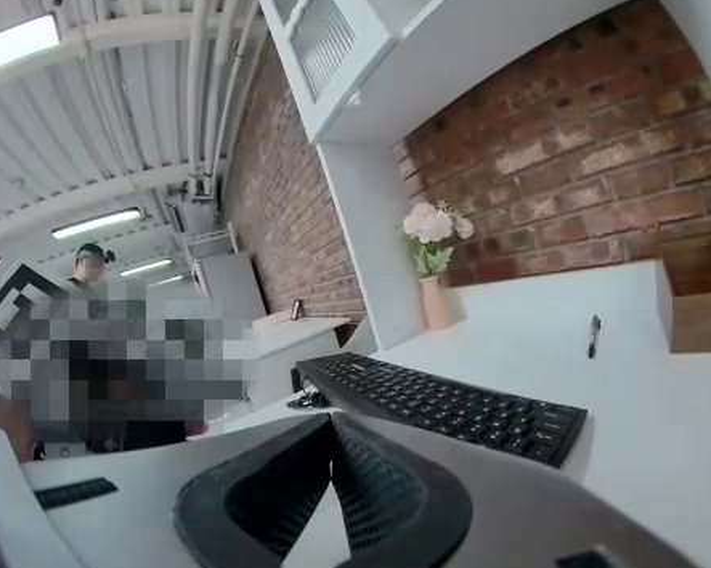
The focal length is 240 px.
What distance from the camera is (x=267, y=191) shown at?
1.697 metres

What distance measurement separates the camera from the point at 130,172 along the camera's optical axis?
2.069 m

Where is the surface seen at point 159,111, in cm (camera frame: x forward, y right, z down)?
(158.4, -178.2, -166.1)

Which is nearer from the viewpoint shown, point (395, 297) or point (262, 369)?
point (395, 297)

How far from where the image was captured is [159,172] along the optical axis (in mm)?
2295

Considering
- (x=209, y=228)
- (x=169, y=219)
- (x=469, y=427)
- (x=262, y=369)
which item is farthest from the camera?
(x=209, y=228)

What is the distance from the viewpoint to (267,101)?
1333 millimetres

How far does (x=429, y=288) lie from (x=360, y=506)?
0.549 metres

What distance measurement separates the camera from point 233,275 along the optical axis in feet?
7.569

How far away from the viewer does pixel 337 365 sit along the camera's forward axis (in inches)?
17.12

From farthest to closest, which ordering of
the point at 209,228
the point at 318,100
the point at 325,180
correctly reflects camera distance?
the point at 209,228 > the point at 325,180 > the point at 318,100

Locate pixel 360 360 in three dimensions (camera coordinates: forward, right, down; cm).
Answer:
(45.9, 1.1, 14.9)

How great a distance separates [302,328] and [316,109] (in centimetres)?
104.9

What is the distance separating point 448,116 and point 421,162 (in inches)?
6.06

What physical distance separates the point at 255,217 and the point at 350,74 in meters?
1.965

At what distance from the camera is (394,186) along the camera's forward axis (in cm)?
63.8

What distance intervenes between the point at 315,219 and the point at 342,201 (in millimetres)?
754

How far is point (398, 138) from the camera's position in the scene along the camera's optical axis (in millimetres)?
622

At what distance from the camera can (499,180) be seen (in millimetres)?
525

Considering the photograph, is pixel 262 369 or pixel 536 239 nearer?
pixel 536 239

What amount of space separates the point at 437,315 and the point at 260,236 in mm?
1927

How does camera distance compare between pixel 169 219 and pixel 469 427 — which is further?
pixel 169 219

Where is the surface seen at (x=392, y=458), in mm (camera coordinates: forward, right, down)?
(67, 13, 56)
